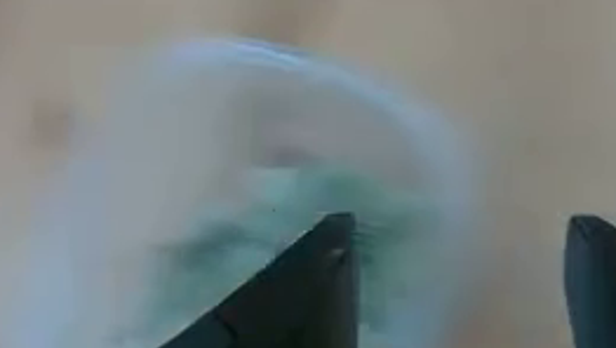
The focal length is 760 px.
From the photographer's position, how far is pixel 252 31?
0.23 meters

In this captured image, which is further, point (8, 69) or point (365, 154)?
point (8, 69)

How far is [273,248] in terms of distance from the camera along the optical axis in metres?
0.20

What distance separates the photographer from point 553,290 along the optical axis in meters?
0.18

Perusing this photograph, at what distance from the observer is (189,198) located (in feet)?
0.72

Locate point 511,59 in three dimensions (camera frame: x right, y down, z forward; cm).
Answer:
(5.5, -3.1, 19.8)

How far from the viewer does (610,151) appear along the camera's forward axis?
185mm

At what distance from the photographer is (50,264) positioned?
0.759ft

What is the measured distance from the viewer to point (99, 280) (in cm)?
22.5

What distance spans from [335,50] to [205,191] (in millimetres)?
54

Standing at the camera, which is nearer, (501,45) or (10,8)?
(501,45)

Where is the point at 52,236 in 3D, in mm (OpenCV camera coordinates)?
(-73, 18, 233)

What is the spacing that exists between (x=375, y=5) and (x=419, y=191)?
5.6cm

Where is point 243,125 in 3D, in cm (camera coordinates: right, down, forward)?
(-1.8, -1.4, 22.0)

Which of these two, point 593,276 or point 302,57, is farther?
point 302,57

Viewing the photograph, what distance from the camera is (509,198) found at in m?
0.19

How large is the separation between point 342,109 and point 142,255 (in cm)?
6.9

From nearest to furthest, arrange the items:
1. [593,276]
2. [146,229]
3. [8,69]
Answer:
[593,276] < [146,229] < [8,69]

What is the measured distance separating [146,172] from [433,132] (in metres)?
0.09

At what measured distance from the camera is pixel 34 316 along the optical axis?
0.753 feet

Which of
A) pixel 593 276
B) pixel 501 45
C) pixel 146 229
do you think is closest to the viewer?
pixel 593 276

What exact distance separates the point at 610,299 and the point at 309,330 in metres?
0.04

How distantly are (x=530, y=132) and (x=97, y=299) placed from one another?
128 mm
